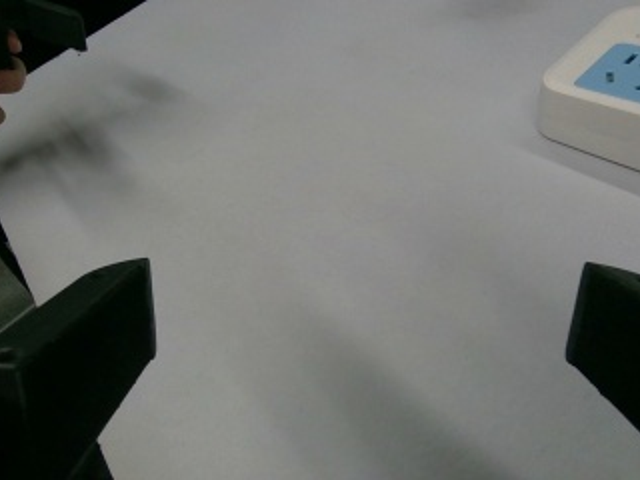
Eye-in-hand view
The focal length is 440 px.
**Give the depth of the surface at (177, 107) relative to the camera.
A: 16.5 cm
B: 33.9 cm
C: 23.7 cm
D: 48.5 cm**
B

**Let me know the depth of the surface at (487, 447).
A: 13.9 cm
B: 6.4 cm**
A

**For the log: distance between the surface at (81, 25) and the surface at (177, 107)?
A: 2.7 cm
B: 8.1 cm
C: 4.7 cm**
B

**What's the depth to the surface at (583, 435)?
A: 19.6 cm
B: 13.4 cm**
B

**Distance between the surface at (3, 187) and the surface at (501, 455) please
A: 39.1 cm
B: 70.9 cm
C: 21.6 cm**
A

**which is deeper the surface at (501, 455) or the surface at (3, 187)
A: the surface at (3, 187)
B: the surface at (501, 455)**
A

